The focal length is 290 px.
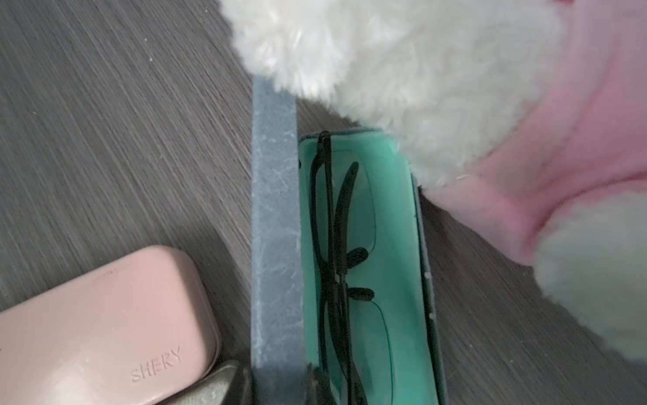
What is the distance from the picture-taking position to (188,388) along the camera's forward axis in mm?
128

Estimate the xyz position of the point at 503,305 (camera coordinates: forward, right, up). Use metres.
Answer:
(0.183, 0.102, -0.056)

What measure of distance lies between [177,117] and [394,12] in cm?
15.6

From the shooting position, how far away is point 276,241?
3.51 inches

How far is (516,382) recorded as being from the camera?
17.5 centimetres

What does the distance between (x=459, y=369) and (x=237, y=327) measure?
0.127m

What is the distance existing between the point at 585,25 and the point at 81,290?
21.6 cm

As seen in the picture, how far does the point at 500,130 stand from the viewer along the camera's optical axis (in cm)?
9.9

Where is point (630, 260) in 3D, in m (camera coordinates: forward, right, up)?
(0.089, 0.081, -0.015)

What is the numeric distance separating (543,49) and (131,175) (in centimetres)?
20.4

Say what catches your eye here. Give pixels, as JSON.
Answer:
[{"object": "glasses case", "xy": [394, 267]}]

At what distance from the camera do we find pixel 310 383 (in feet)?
0.266

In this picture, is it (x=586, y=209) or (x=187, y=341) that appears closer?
(x=586, y=209)

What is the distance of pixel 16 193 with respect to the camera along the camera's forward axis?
6.48 inches

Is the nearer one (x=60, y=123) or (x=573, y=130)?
(x=573, y=130)

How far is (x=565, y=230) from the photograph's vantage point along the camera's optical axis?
9.6 cm

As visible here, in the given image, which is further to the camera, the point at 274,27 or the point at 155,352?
the point at 155,352

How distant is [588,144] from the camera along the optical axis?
0.098 metres
